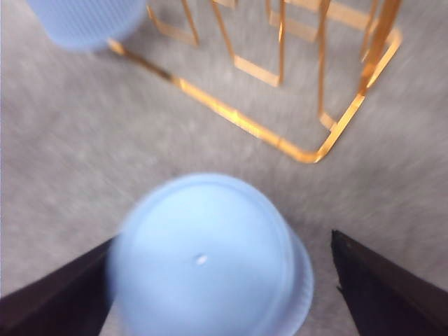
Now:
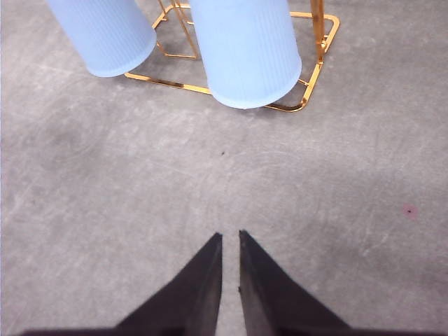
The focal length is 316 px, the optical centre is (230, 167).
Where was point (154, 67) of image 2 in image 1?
[139, 35]
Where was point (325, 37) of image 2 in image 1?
[375, 61]
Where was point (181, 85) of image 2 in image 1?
[170, 76]
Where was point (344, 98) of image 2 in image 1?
[377, 163]
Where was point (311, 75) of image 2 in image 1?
[341, 116]
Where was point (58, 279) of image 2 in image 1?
out of view
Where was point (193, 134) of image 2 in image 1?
[166, 154]
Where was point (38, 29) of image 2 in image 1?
out of view
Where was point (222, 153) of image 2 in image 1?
hidden
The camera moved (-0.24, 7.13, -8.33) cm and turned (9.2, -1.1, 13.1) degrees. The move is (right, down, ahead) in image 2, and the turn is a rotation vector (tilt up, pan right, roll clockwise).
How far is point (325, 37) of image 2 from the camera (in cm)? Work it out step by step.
Same point in image 1: (375, 61)
Lens distortion: small
Corrected for the turn = (375, 61) rotated by (-9.2, 1.1, -13.1) degrees = (354, 85)
Disparity in y = 85 − 37 = 48 px
Pixels from centre = 85 − 167 = -82 px
Depth = (focal length × move down − pixels from centre × move ahead) ÷ disparity = (316 × 7.13 − (-82) × (-8.33)) ÷ 48 = (2253.08 − 683.06) ÷ 48 = 1570.02 ÷ 48 = 32.7 cm
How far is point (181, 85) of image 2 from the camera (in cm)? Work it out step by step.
Same point in image 1: (170, 76)
Lens distortion: small
Corrected for the turn = (170, 76) rotated by (-9.2, 1.1, -13.1) degrees = (165, 143)
Disparity in y = 143 − 85 = 58 px
Pixels from centre = 143 − 167 = -24 px
Depth = (focal length × move down − pixels from centre × move ahead) ÷ disparity = (316 × 7.13 − (-24) × (-8.33)) ÷ 58 = (2253.08 − 199.92) ÷ 58 = 2053.16 ÷ 58 = 35.4 cm
